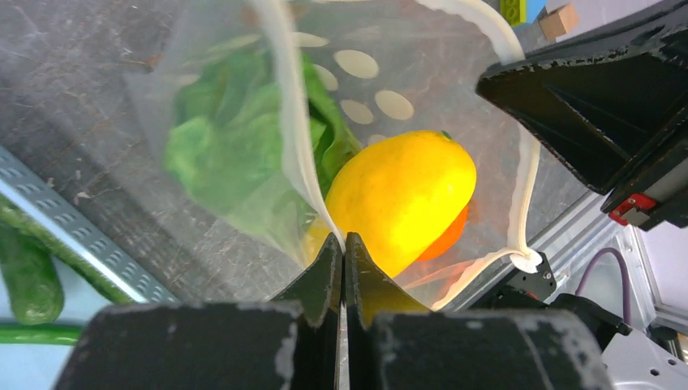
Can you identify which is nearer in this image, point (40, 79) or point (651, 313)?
point (40, 79)

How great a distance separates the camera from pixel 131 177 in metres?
0.308

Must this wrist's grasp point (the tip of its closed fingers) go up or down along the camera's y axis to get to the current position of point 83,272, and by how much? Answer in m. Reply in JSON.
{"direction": "down", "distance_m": 0.041}

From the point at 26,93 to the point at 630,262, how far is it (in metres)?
0.817

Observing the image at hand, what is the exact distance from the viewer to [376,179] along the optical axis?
0.166m

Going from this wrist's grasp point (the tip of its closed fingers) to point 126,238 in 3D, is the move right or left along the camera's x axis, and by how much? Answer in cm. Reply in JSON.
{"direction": "left", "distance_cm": 19.7}

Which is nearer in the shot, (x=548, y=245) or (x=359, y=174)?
(x=359, y=174)

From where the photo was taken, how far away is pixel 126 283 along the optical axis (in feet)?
0.830

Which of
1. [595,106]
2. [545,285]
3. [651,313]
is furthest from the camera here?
[651,313]

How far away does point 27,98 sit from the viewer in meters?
0.277

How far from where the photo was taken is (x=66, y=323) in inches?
11.61

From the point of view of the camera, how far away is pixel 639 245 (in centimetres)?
59.2

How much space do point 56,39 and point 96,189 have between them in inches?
4.87

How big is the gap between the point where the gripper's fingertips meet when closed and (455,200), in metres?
0.054

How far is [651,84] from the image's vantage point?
0.119m

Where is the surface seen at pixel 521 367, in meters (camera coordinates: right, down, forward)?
(0.015, 0.015, 0.030)

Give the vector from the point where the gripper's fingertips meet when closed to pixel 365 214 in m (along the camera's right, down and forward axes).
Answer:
(0.009, -0.010, 0.017)

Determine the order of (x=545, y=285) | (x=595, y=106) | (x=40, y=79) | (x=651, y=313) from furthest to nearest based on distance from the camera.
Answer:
(x=651, y=313), (x=545, y=285), (x=40, y=79), (x=595, y=106)

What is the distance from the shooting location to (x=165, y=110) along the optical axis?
1.027 feet

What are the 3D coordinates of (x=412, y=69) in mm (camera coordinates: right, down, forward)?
(72, -144, 400)

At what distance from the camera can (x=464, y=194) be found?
0.162 m

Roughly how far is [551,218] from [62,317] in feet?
1.921

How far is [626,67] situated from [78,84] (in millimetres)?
366

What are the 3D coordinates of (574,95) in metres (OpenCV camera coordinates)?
(0.094, -0.042, 0.145)

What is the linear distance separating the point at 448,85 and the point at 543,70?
287 mm

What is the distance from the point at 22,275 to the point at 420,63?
16.28 inches

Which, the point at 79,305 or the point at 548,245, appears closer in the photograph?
the point at 79,305
